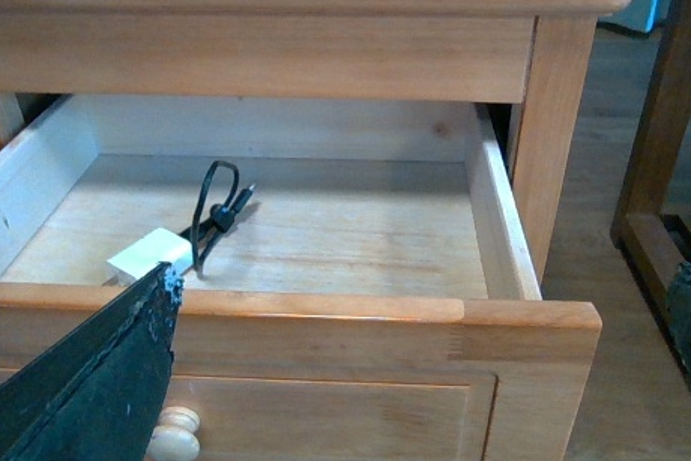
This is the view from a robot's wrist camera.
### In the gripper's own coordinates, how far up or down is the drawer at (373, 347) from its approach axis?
down 13.1 cm

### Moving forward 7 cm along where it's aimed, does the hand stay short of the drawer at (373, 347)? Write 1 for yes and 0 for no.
1

